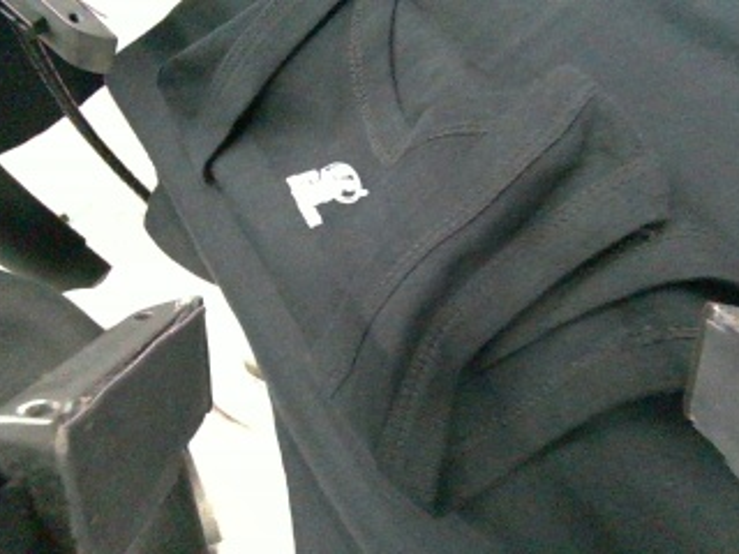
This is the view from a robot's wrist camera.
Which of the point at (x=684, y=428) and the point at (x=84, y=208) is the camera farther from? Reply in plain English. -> The point at (x=84, y=208), by depth.
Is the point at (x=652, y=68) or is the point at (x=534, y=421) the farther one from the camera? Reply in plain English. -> I'd go with the point at (x=652, y=68).
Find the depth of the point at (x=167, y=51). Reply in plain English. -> That's 26.3 cm.
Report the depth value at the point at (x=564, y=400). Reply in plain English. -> 13.3 cm from the camera.
